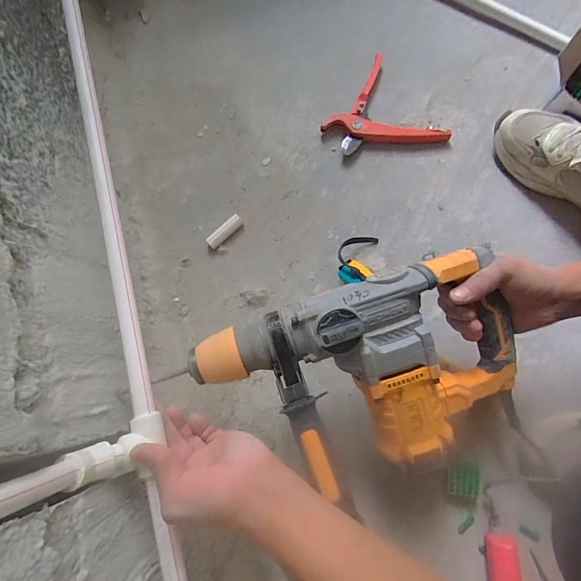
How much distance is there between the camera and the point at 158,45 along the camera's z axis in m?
0.72

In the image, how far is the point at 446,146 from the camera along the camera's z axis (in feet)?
2.04

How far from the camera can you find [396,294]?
384mm

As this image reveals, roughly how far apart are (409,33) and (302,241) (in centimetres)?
45.3

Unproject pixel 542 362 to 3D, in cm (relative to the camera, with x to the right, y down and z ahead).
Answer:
(38.0, 10.9, 55.7)

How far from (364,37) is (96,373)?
0.74 metres

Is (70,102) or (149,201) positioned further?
(149,201)

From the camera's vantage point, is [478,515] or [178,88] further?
[178,88]

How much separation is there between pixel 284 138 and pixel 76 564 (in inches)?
24.14

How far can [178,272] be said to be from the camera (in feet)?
1.97

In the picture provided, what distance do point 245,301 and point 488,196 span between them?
0.43 meters

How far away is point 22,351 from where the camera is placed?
0.28 m

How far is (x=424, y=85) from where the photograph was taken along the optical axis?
0.66 meters

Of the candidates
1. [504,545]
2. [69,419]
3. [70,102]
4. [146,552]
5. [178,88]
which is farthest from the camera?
[178,88]

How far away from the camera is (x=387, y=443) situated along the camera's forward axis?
42.1 centimetres

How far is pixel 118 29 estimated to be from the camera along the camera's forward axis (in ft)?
2.31

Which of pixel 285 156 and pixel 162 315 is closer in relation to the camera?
pixel 162 315

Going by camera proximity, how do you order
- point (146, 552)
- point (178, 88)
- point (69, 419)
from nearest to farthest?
point (69, 419) < point (146, 552) < point (178, 88)

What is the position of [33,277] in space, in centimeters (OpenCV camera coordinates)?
(-23.2, -1.2, 33.3)

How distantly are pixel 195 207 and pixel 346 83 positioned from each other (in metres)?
0.36

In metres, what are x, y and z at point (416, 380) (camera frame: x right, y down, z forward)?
(0.133, 0.095, 0.391)

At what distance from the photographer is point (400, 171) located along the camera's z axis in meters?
0.62
